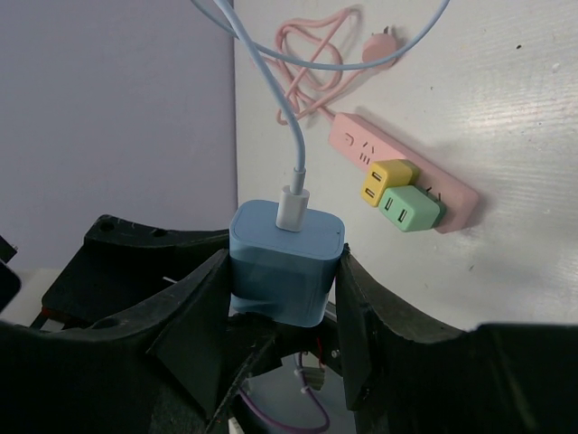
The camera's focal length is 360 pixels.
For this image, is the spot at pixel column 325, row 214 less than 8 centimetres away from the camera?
no
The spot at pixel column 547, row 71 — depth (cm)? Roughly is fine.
27 centimetres
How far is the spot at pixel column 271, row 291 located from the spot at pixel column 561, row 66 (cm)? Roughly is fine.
27 centimetres
